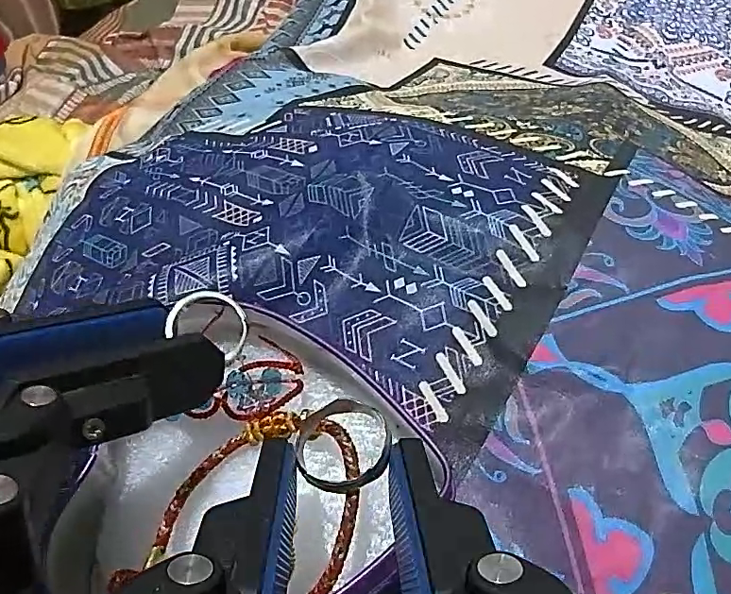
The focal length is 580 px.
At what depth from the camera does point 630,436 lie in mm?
146

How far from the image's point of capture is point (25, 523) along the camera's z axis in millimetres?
69

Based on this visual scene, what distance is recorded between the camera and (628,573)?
0.421ft

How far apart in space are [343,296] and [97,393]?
0.317ft

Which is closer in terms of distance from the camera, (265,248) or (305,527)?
(305,527)

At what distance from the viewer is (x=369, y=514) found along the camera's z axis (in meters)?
0.131

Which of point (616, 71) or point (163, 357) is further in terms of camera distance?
point (616, 71)

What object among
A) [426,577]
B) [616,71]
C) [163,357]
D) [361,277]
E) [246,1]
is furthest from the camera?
[246,1]

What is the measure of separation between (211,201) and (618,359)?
0.157m

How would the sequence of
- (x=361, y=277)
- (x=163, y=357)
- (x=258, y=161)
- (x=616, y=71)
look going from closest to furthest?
(x=163, y=357) < (x=361, y=277) < (x=258, y=161) < (x=616, y=71)

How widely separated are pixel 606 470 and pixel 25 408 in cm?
14.0

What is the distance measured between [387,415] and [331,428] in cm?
1.6

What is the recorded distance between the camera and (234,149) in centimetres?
23.9

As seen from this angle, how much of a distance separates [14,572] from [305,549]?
2.93 inches

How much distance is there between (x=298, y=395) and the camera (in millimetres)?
153

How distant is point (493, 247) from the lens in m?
0.186

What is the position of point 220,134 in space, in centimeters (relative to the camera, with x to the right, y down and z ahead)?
(-6.6, -7.5, 25.6)

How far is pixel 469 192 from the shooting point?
19.8 centimetres

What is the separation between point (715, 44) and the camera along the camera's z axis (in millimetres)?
393

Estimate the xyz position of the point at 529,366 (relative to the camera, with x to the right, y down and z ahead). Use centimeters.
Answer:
(4.8, 2.0, 16.5)

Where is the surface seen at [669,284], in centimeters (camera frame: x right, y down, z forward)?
(9.7, -0.4, 16.8)

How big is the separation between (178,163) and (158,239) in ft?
0.151

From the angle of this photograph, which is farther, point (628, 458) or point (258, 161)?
point (258, 161)
